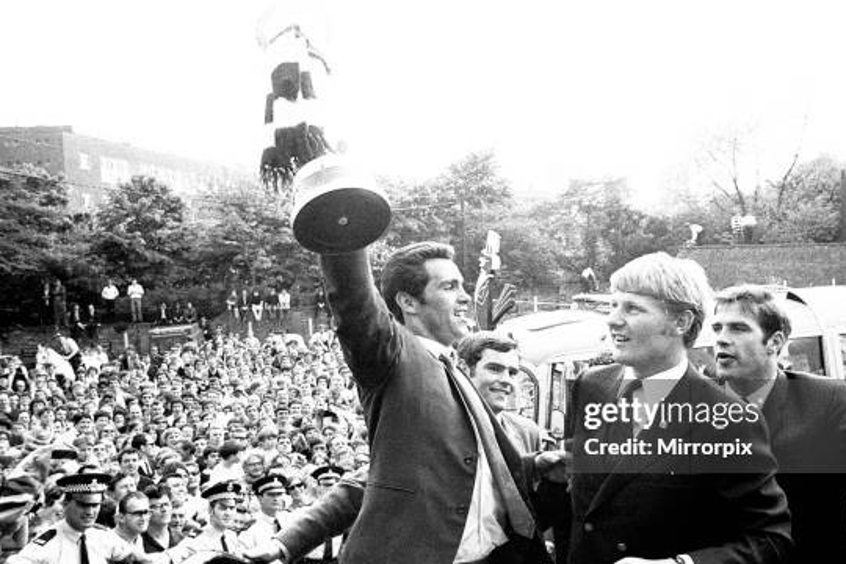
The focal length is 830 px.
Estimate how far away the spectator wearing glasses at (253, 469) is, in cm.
761.3
